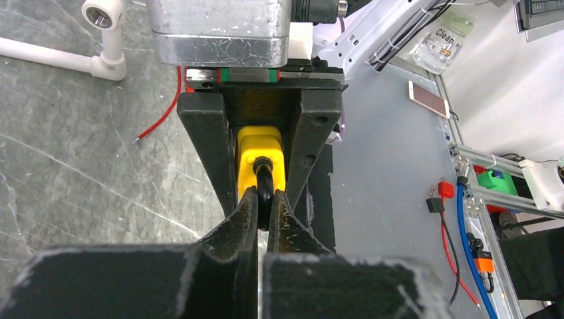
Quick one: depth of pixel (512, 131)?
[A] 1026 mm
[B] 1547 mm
[B]
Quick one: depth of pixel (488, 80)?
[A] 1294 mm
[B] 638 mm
[A]
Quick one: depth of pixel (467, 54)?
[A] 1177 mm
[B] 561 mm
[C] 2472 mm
[A]
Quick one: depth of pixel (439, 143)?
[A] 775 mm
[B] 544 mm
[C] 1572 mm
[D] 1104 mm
[A]
